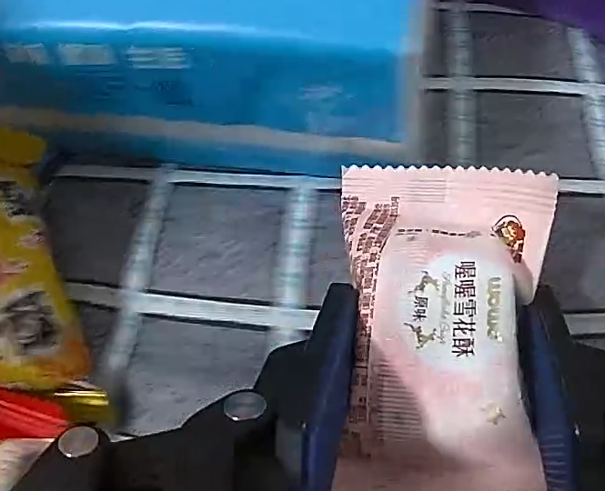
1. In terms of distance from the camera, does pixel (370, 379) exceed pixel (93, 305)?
No.
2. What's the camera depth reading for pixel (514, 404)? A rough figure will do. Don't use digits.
Ninety-three millimetres.
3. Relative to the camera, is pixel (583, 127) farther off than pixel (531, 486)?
Yes.
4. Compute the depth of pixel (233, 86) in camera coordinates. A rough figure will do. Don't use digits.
One hundred nineteen millimetres.
